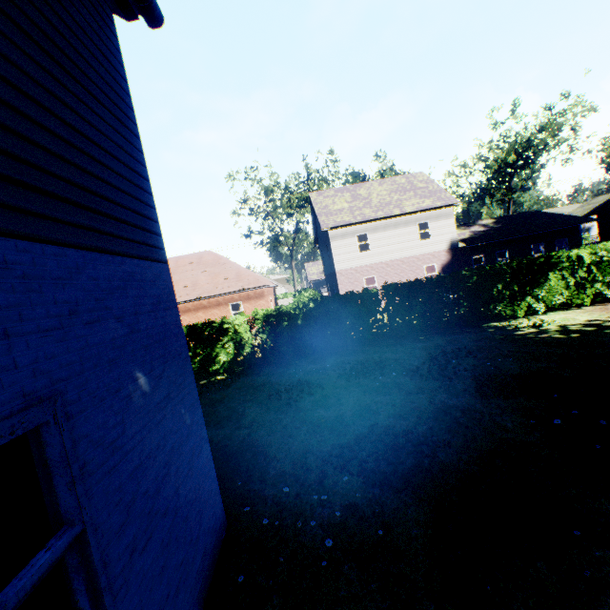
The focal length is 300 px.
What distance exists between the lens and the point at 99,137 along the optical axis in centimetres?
281

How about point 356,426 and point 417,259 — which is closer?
point 356,426

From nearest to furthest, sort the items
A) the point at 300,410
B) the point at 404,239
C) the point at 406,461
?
the point at 406,461
the point at 300,410
the point at 404,239

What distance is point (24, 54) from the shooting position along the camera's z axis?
208cm

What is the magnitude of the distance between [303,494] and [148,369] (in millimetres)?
2967

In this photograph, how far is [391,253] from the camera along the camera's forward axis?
24656 millimetres

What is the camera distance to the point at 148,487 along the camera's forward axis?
2510 millimetres

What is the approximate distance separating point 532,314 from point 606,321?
7.95 feet

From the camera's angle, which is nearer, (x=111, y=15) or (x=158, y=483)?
(x=158, y=483)

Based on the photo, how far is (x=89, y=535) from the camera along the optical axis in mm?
1823

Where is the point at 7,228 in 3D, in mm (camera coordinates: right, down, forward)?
(-1657, -427, 1696)

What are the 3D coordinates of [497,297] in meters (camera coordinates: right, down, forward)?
(7.42, -0.28, 11.79)

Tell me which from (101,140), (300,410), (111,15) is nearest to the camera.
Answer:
(101,140)

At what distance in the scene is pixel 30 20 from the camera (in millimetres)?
2197

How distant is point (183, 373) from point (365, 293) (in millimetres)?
9525

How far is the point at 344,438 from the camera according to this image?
5637mm

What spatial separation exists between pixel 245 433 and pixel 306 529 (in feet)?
10.6

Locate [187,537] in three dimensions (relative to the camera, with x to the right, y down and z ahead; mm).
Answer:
(-1148, 2263, 2975)

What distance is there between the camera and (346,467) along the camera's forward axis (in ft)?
15.7

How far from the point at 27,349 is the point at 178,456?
196 cm

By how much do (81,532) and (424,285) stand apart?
12763mm

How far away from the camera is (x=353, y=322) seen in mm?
12289

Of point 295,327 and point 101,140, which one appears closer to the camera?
point 101,140
